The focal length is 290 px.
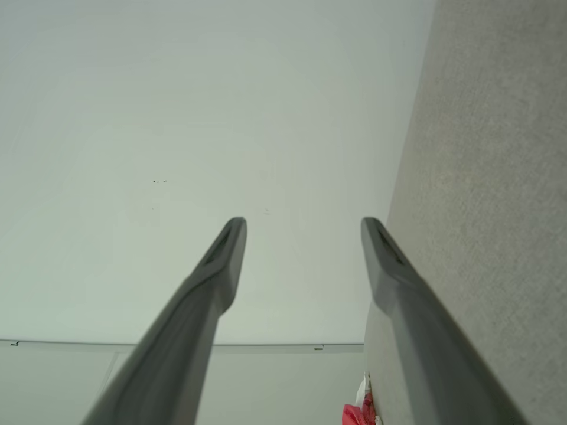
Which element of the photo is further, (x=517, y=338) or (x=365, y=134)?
(x=365, y=134)

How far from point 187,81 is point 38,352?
3.967 feet

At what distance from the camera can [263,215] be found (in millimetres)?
756

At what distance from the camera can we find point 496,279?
0.19 metres

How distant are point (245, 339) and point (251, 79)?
0.97m

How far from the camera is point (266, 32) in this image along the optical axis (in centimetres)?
50.3

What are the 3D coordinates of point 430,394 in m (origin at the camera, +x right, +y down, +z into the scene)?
(0.030, 0.037, 0.056)

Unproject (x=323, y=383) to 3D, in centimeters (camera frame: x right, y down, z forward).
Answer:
(14.6, 62.2, 103.4)

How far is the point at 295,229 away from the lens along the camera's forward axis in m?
0.78

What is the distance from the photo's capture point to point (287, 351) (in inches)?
44.74

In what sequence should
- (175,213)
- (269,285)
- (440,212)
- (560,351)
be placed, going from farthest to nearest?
(269,285) → (175,213) → (440,212) → (560,351)

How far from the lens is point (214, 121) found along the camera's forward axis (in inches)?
24.16

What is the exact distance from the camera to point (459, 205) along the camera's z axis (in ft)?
0.77

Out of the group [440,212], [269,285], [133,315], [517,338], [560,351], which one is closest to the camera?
[560,351]

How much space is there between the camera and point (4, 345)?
112.9cm

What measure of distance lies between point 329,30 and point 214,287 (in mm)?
541

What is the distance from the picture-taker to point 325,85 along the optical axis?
54.7 cm

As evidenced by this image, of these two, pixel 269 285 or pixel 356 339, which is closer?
pixel 269 285

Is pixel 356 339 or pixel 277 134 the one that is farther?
pixel 356 339

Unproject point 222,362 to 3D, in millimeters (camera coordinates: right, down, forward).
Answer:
(-233, 578, 1123)

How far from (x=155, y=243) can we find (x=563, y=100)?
0.89 m

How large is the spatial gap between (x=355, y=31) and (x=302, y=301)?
79.0 cm

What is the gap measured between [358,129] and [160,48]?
40.9cm
